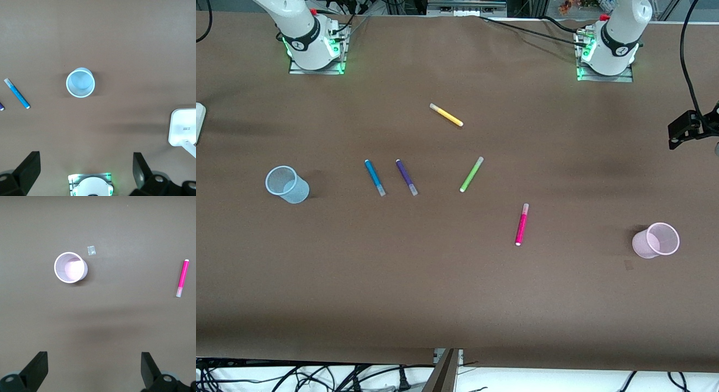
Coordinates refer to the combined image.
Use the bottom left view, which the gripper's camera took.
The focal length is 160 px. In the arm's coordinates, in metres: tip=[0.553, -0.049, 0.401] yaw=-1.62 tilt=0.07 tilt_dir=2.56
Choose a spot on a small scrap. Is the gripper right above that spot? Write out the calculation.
Small scrap: at (92, 250)
Spot straight below the gripper: (106, 296)
Error right in the image ≈ -0.046 m
Error up in the image ≈ 0.159 m
Image right, in the arm's axes = (cos(yaw), sin(yaw)) = (cos(-1.62), sin(-1.62)) = (-0.049, -0.999)
Image up, in the arm's axes = (-sin(yaw), cos(yaw)) = (0.999, -0.049)
Move = error right × image right + error up × image up = -0.046 × (-0.049, -0.999) + 0.159 × (0.999, -0.049) = (0.161, 0.038) m
Target = tip + move = (0.553, -0.049) + (0.161, 0.038) = (0.714, -0.011) m
Length of the move = √(0.161² + 0.038²) = 0.165 m
Lined up (within 0.02 m)? 0.165 ≥ 0.02, so no
